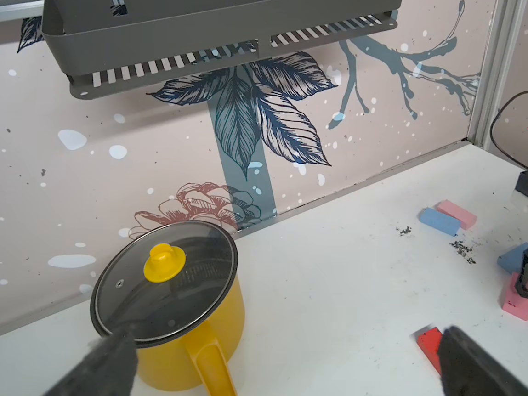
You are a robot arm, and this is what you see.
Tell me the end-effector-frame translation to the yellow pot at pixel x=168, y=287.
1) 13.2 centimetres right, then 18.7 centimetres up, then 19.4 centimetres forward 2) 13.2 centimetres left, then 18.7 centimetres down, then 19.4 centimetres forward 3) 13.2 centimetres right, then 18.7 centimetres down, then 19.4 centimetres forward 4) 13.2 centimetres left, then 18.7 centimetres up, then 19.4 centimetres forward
2
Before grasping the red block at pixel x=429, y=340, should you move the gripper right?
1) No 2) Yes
2
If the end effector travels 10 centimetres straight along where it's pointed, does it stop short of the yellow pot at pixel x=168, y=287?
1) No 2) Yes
2
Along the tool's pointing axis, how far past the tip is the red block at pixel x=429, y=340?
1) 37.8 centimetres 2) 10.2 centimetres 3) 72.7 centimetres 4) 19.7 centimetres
4
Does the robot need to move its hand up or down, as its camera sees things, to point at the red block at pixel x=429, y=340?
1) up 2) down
2
